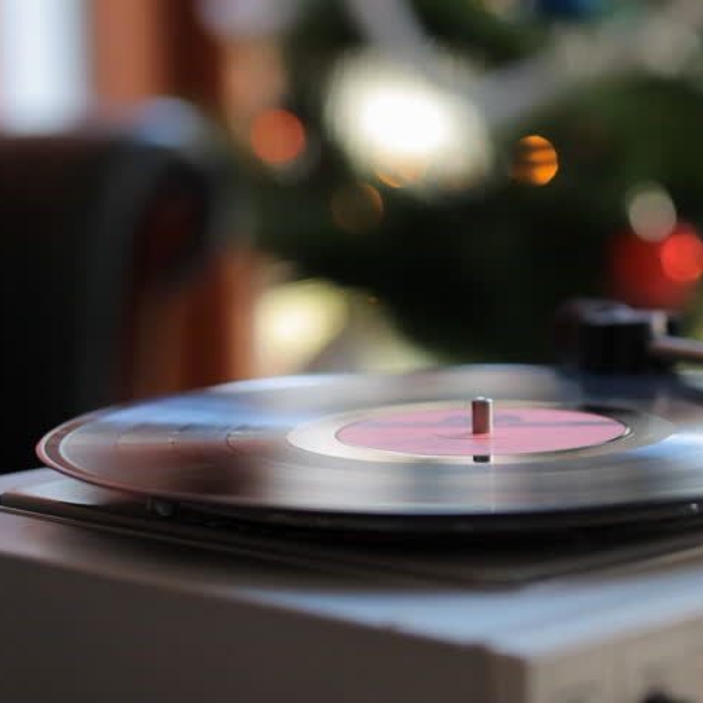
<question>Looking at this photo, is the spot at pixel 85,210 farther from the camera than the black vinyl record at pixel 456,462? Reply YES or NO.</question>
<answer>YES</answer>
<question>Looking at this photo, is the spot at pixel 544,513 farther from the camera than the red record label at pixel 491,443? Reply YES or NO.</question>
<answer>NO</answer>
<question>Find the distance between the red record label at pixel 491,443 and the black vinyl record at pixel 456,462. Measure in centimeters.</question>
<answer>around 3.4 centimeters</answer>
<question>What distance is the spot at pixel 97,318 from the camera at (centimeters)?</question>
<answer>around 106.5 centimeters</answer>
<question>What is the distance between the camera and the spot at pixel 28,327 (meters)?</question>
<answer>around 1.071 meters</answer>
